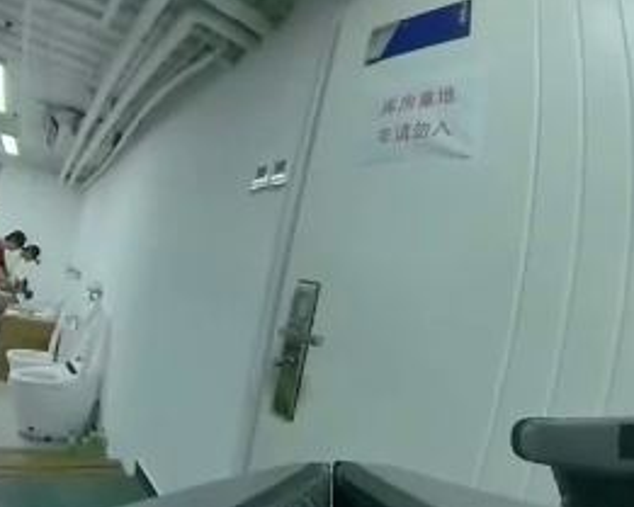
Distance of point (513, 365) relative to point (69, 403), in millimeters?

2948 mm

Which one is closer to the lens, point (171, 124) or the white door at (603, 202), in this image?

the white door at (603, 202)

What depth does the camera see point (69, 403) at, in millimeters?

2319 mm

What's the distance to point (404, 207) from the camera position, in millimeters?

771 mm

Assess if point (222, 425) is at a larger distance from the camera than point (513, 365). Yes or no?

yes

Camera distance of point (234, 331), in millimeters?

1225 mm

